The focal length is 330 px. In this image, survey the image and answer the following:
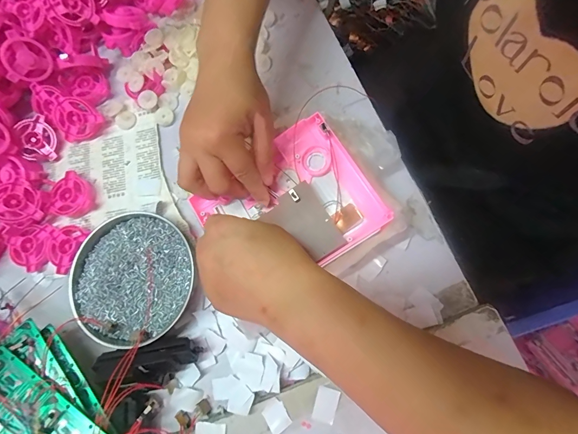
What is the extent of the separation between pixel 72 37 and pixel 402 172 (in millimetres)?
436

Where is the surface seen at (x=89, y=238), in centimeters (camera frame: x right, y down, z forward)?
(-21.6, 2.3, 36.6)

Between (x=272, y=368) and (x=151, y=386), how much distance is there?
11.7 centimetres

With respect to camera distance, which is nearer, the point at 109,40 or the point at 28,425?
the point at 28,425

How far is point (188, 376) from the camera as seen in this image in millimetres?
339

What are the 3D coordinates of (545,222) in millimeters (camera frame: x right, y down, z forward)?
(330, 7, 415)

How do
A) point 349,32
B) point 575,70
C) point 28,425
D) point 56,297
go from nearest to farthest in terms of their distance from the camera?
1. point 575,70
2. point 28,425
3. point 56,297
4. point 349,32

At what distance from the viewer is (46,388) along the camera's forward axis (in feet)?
1.003

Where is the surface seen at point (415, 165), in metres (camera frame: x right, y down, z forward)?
(0.160, -0.065, 0.410)

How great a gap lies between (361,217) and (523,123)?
148 mm

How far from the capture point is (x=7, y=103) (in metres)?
0.411

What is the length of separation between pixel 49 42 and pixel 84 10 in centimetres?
6.1

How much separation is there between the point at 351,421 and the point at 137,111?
1.370 feet

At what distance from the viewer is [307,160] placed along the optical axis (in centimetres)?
34.2

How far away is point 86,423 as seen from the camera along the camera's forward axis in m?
0.294

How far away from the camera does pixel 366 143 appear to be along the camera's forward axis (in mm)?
335

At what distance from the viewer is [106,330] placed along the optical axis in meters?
0.347

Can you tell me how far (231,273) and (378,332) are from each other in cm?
11.0

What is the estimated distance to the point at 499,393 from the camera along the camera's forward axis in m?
0.175

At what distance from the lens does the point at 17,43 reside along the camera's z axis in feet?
1.265

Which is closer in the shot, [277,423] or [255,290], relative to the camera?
[255,290]

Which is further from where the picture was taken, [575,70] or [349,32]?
[349,32]

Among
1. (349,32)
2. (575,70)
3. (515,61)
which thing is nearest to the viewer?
(575,70)
